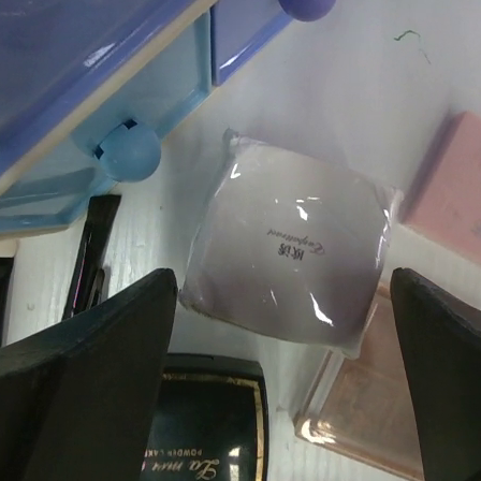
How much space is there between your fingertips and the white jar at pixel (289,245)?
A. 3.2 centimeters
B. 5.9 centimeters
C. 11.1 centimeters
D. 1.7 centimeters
D.
